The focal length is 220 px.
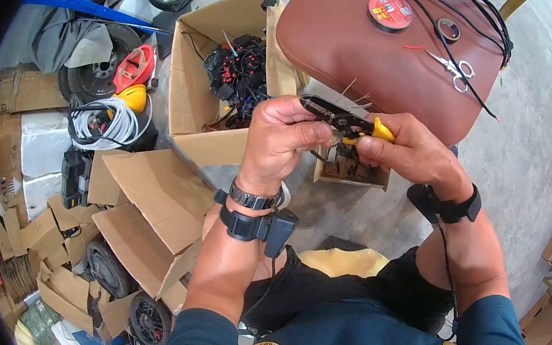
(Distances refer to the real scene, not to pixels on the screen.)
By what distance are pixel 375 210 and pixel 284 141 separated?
0.648 metres

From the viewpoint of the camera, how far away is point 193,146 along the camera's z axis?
0.599 meters

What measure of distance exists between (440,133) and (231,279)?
38.5cm

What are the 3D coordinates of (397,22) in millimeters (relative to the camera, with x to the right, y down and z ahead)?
(173, -233, 240)

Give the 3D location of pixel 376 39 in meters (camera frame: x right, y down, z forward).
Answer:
(0.145, -0.206, 0.265)

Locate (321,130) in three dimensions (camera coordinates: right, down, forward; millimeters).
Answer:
(46, -43, 221)

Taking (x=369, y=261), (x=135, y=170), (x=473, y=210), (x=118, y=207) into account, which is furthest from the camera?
(x=118, y=207)

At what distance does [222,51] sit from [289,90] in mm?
332

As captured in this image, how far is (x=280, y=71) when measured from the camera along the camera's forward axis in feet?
1.771

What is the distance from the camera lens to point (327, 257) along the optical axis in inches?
22.03

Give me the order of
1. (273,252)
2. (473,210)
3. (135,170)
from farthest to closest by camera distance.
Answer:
(135,170), (273,252), (473,210)

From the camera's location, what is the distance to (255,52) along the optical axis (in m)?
0.635

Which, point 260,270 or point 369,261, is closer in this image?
point 260,270

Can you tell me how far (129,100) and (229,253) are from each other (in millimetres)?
935

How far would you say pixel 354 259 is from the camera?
52.6 cm

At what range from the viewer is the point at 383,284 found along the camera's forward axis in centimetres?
39.3

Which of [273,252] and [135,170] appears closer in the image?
[273,252]

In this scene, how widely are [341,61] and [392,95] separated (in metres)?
0.091

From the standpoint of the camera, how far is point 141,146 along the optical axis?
0.855m

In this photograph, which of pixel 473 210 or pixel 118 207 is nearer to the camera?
pixel 473 210

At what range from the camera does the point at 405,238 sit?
2.394ft

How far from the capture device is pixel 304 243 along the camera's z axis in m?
0.849

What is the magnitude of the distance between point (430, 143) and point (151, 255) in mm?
953
